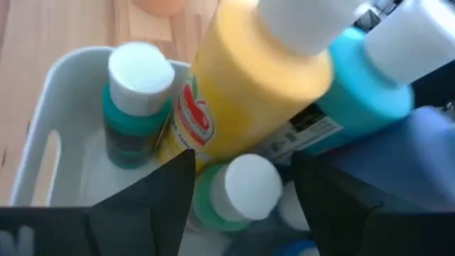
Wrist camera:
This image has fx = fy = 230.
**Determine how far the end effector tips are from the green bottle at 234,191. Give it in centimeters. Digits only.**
1.9

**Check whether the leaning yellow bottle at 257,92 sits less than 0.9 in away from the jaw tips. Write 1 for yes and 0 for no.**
0

